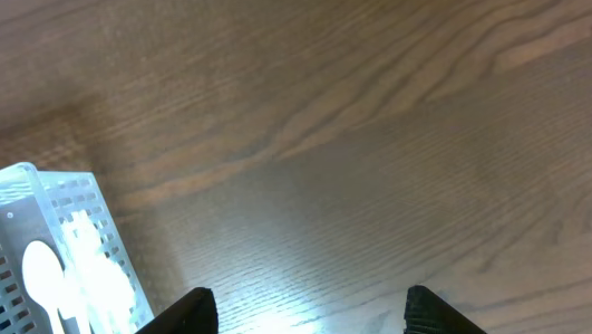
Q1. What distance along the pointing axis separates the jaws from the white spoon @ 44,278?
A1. Estimated 20.5 centimetres.

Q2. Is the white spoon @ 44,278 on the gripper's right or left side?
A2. That's left.

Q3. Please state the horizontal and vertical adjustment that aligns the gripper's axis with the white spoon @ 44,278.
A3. You'd move 25.5 centimetres to the left and 15.9 centimetres down.

